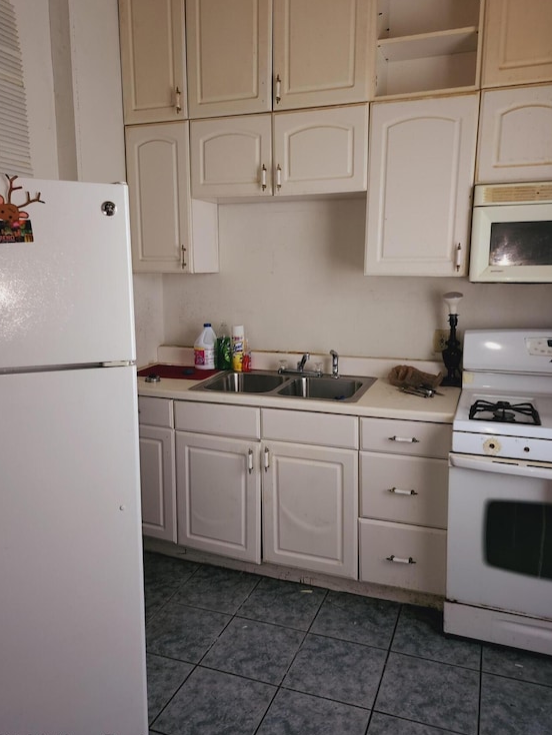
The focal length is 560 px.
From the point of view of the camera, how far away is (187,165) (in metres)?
2.60

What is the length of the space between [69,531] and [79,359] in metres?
0.45

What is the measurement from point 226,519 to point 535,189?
6.09ft

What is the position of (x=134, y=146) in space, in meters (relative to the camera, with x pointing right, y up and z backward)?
(-0.68, 1.06, -2.67)

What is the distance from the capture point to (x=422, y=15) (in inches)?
96.1

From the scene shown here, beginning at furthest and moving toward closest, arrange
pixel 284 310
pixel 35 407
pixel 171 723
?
pixel 284 310
pixel 171 723
pixel 35 407

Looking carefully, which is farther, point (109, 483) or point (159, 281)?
point (159, 281)

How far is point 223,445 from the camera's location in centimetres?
249

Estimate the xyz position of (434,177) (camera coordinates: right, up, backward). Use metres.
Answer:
(0.63, 0.76, -2.25)

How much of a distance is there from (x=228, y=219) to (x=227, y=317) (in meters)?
0.52

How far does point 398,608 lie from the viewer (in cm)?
237

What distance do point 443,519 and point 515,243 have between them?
1108 mm

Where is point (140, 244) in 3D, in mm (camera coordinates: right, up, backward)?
(-663, 605, -2738)

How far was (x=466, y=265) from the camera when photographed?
7.46ft

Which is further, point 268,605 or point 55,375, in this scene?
point 268,605

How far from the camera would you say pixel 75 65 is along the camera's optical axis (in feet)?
7.65

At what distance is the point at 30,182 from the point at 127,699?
1.38m

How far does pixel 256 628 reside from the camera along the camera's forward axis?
2.24m

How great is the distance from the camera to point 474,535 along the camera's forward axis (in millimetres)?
2050

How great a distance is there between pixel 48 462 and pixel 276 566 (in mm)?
1463

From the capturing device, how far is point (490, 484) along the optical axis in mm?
2005

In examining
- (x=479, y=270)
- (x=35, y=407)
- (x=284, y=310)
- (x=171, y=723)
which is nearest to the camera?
(x=35, y=407)
